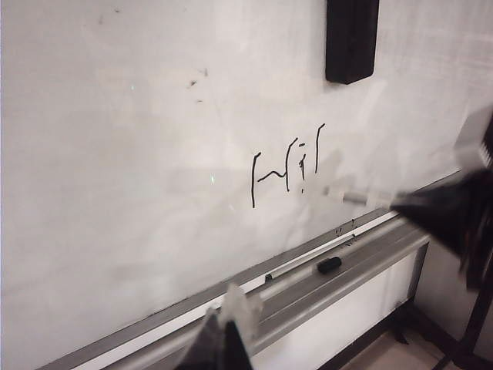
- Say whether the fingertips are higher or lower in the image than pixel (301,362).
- The fingertips are higher in the image.
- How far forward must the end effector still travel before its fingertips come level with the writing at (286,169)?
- Looks like 8.3 in.
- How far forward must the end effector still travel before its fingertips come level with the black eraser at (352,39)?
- Looks like 8.8 in.
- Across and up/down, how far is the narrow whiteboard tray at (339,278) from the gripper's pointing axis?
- You'd move 5.0 in right and 5.8 in down.
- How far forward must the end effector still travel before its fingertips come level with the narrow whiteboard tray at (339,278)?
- Looks like 8.3 in.
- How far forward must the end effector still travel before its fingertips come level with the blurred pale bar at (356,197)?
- Looks like 8.5 in.
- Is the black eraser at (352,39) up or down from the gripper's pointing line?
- Move the gripper up.
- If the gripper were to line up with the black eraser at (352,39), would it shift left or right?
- Confirmed: right.
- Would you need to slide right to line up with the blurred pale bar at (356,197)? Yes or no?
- yes
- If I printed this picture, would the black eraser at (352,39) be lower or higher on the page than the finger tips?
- The black eraser at (352,39) is higher in the picture.
